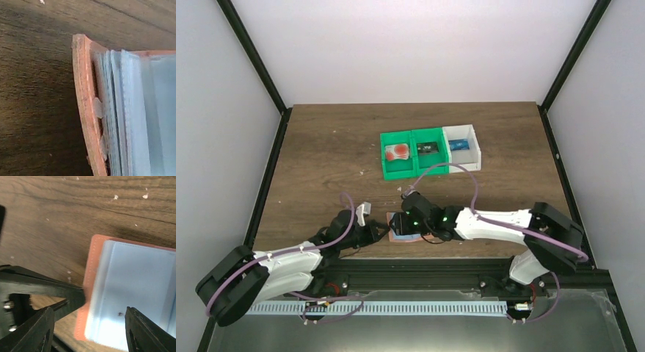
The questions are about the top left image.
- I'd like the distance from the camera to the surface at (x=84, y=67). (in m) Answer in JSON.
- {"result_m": 0.094}
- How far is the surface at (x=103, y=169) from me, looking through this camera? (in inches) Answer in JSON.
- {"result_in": 3.8}
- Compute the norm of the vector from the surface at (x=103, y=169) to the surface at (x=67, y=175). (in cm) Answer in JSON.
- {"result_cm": 4.1}
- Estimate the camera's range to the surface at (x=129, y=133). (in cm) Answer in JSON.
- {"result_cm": 10.4}
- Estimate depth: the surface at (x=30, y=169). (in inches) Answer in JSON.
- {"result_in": 4.7}
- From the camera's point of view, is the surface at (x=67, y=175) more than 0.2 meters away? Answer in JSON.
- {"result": false}
